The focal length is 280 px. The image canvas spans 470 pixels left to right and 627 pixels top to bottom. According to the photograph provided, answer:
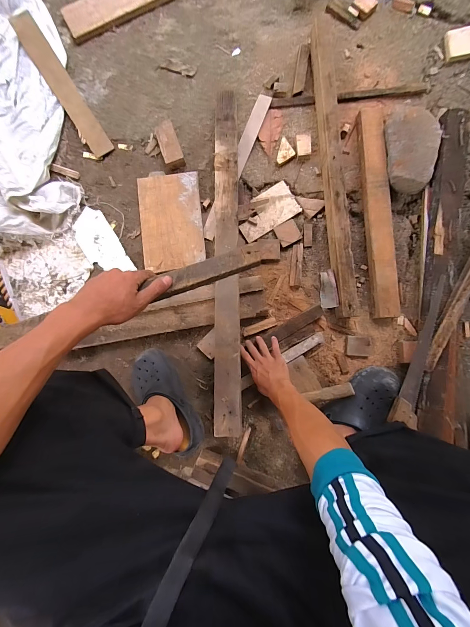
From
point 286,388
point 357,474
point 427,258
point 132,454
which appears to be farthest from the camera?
point 427,258

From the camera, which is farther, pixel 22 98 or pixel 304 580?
pixel 22 98

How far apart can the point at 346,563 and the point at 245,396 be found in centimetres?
49.4

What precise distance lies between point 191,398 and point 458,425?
681mm

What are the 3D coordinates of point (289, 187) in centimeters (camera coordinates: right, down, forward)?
(15.1, -35.3, 78.5)

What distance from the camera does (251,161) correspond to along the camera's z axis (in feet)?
2.57

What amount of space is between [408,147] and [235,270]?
0.61 m

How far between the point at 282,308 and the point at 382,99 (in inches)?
25.74

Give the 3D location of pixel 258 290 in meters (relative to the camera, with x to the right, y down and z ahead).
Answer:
(0.060, -0.059, 0.718)

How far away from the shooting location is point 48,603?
12.00 inches

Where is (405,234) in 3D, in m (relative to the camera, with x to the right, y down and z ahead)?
(0.462, -0.214, 0.758)

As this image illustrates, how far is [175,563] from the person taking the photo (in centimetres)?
32.2

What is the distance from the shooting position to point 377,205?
0.72 m

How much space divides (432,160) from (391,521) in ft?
2.60

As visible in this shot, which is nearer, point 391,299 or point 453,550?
point 453,550

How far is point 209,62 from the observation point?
2.670 feet

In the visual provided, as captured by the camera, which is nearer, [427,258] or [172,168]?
[427,258]

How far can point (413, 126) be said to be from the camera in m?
0.70

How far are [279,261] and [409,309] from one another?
367 mm

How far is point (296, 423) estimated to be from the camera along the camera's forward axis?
455 millimetres

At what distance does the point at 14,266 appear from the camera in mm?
791

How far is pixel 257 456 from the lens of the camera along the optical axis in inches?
28.96

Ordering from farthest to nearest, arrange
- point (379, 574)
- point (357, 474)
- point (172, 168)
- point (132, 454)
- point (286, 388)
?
point (172, 168)
point (286, 388)
point (132, 454)
point (357, 474)
point (379, 574)
